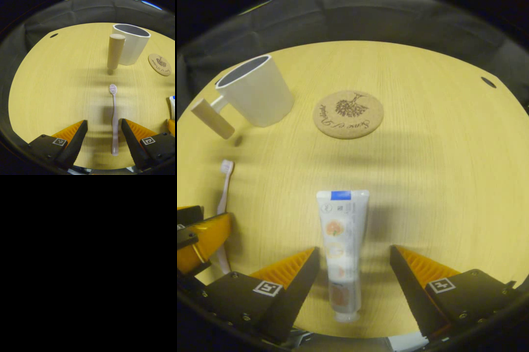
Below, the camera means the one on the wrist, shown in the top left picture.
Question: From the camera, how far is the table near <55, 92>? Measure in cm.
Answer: ~18.5 centimetres.

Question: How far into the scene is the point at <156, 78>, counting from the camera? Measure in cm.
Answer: ~14.2 centimetres.

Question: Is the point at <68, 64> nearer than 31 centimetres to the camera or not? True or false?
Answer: True.

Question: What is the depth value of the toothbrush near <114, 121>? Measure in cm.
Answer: ~13.0 centimetres.

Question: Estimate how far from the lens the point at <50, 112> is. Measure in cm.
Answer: ~16.7 centimetres.

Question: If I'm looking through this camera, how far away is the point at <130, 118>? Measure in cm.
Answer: ~12.8 centimetres.

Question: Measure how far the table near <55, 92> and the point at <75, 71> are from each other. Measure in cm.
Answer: ~7.9 centimetres.

